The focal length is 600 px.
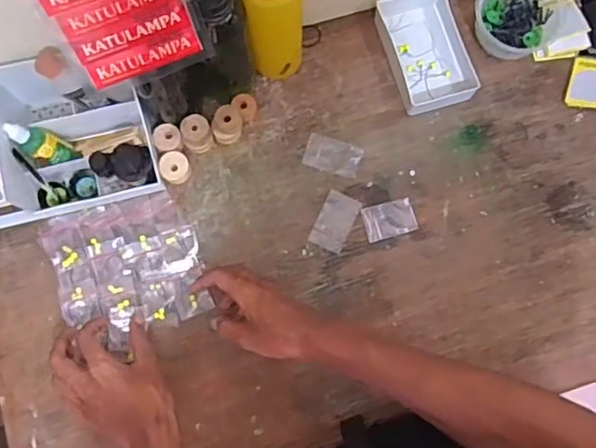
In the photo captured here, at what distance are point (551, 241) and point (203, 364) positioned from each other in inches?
16.35

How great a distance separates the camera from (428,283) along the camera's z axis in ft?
2.217

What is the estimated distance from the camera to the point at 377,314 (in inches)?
26.43

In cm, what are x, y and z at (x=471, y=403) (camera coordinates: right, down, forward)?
(12.7, 13.1, 44.1)

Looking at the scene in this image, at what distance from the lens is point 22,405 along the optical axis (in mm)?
652

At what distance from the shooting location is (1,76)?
0.660 metres

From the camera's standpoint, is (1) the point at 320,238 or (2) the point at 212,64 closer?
(2) the point at 212,64

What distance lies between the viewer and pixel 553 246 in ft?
2.229

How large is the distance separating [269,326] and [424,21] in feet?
1.374

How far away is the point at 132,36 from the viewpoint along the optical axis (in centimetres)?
50.4

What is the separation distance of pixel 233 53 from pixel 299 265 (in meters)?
0.242

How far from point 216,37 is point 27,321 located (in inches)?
14.62

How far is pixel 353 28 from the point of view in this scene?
0.720m

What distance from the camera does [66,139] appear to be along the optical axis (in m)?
0.677

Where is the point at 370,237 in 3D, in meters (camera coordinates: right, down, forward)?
(0.083, 0.014, 0.685)

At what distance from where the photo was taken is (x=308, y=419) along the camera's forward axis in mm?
648

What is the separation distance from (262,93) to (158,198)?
17.4 centimetres

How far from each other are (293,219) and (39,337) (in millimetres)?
307

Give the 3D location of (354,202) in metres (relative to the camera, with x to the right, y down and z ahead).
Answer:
(0.065, -0.025, 0.689)

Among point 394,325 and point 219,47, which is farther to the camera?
point 394,325
